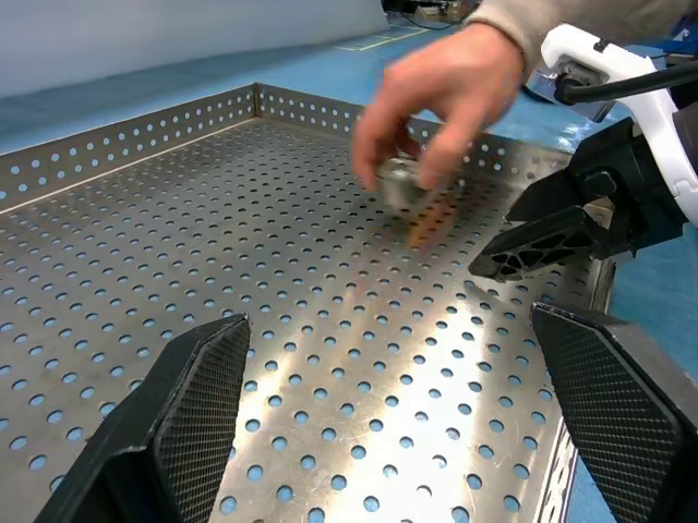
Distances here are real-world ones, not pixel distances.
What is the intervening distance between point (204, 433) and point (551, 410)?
17.8cm

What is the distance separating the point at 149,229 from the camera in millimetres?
298

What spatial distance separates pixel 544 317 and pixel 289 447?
125 mm

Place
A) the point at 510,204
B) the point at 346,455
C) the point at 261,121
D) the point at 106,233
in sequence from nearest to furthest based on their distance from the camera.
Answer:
the point at 346,455
the point at 106,233
the point at 510,204
the point at 261,121

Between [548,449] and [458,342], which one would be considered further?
[458,342]

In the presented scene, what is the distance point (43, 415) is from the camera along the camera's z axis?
0.608 feet

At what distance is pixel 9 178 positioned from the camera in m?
0.311

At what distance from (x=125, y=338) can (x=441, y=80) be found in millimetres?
240

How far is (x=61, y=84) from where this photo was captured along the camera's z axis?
0.571 meters

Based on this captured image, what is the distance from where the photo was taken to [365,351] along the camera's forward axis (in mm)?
224

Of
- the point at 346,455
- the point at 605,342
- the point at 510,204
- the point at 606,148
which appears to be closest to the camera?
the point at 605,342

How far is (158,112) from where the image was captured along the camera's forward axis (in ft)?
1.312

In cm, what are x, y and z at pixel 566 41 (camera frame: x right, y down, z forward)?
(9.8, -10.2, 19.3)

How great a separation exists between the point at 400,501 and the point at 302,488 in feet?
0.127

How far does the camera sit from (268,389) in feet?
0.663

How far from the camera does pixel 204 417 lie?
0.249 feet

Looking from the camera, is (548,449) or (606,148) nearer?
(548,449)

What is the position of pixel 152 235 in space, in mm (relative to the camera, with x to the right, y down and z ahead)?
(-134, -20, 291)

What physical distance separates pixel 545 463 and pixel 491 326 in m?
0.079

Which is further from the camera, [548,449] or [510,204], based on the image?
[510,204]

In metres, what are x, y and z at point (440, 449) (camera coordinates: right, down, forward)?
(0.039, 0.079, 0.184)

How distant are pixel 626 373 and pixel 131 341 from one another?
0.219 metres

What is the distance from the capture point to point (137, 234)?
292 millimetres
